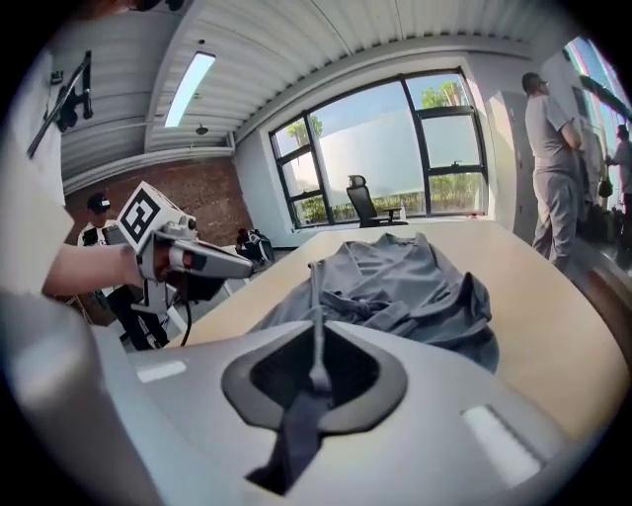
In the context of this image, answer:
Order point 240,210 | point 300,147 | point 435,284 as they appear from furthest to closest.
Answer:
point 240,210
point 300,147
point 435,284

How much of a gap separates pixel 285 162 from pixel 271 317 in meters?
3.051

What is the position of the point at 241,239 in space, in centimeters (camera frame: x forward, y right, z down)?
(250.3, -144.7, -17.1)

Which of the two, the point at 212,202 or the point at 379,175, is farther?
the point at 212,202

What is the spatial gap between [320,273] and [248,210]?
3.489 metres

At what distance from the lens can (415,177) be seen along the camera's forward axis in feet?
6.018

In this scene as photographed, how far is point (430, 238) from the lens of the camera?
0.491 m

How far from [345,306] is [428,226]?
1.996 feet

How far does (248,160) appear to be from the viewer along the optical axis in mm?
2675

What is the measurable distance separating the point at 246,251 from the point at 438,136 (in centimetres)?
356.7

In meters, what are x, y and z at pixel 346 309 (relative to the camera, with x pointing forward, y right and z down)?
(0.267, 0.047, 0.115)

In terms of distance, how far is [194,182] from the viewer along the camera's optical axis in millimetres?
2214

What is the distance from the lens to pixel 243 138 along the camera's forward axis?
2.491 meters

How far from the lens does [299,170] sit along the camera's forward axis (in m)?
2.627

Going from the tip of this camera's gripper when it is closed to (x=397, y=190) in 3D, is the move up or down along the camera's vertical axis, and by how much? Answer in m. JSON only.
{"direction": "up", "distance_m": 0.956}

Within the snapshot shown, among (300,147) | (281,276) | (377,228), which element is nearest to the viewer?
(281,276)

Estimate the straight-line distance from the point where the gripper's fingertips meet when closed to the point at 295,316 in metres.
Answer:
0.216

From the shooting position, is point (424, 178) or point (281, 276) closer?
point (281, 276)

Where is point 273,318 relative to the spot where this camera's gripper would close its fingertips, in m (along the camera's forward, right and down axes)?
(0.193, -0.098, 0.100)

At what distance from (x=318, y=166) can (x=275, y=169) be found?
0.926 m

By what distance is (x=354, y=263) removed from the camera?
44.7 centimetres

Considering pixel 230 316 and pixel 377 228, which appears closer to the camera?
pixel 230 316

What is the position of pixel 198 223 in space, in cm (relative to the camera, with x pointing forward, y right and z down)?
(237.9, -236.3, -48.8)

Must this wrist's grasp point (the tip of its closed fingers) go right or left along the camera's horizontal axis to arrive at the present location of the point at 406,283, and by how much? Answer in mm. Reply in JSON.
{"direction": "right", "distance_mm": 192}

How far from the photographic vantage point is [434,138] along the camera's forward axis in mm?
1446

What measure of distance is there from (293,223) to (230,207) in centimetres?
148.5

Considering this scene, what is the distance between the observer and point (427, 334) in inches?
7.07
